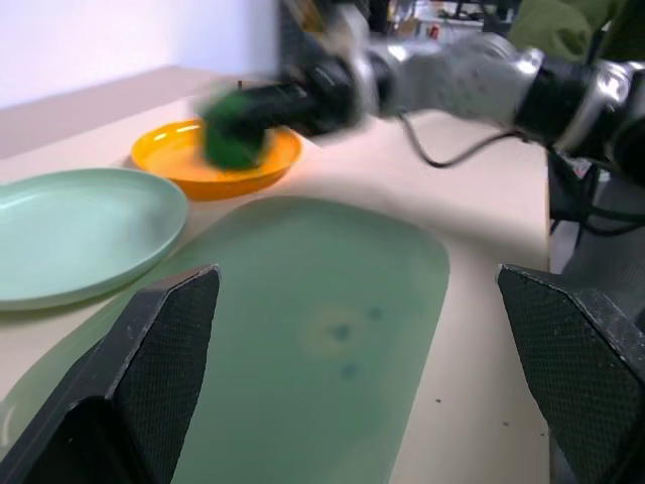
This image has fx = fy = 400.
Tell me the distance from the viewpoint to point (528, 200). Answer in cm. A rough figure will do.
44 centimetres
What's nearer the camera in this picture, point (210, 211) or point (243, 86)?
point (243, 86)
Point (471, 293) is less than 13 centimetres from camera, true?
no
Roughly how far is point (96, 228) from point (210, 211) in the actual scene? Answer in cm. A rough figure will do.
10 centimetres
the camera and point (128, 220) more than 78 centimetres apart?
no
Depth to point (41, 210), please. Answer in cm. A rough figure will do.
36 centimetres
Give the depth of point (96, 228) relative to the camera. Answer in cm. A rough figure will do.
35 centimetres
